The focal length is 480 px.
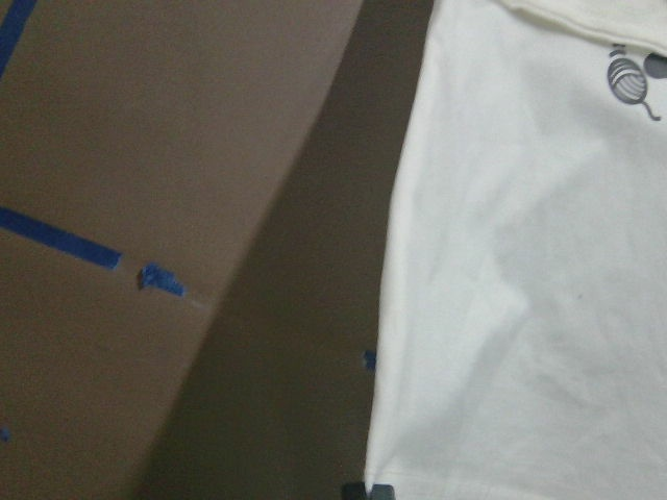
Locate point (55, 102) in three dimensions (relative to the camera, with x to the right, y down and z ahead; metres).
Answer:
(-0.142, -0.077, 0.246)

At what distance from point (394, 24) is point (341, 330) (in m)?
0.178

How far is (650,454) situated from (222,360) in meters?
0.260

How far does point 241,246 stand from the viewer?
10.46 inches

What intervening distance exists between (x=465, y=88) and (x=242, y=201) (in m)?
0.140

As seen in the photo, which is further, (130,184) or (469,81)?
(469,81)

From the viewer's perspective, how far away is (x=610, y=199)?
297mm

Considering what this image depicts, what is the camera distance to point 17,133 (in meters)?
0.243

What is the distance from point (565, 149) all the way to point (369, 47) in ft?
0.431

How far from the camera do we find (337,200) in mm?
275

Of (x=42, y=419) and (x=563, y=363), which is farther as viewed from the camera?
(x=563, y=363)

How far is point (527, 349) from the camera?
0.905 feet

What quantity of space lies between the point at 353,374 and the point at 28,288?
177 millimetres

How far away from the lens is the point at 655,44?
30.3 cm

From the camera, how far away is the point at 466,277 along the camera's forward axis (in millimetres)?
269

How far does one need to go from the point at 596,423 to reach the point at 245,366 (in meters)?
0.206

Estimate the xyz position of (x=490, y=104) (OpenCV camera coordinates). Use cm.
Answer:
(9.0, -8.6, 28.0)

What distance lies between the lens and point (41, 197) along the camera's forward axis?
0.246 m

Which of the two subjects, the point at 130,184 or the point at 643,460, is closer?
the point at 130,184

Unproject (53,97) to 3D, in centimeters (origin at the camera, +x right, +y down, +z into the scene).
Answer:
(-14.3, -7.9, 24.6)

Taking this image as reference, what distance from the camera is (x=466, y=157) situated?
270 millimetres
